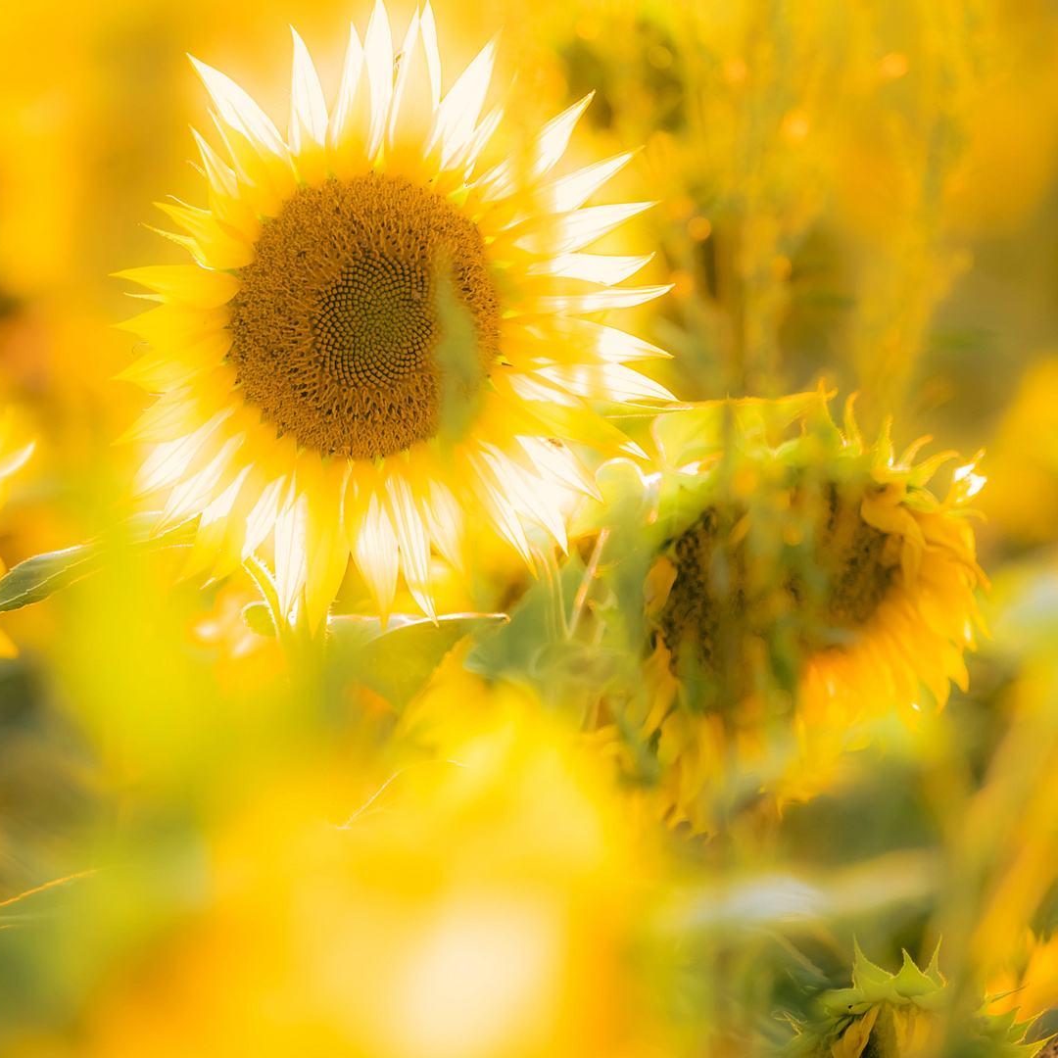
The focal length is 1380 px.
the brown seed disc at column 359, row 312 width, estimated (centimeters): 9.7
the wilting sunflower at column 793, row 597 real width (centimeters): 15.3
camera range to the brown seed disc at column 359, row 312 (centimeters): 47.1
